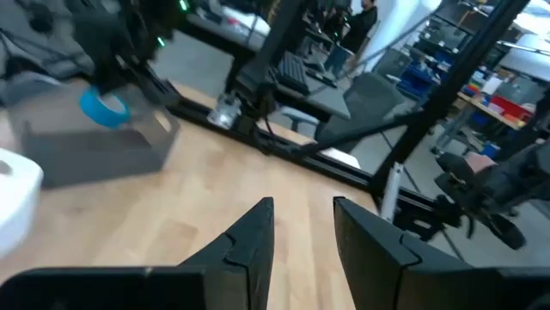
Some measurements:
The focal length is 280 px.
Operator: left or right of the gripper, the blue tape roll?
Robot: Left.
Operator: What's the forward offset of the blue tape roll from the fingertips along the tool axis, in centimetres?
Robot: 31.3 cm.
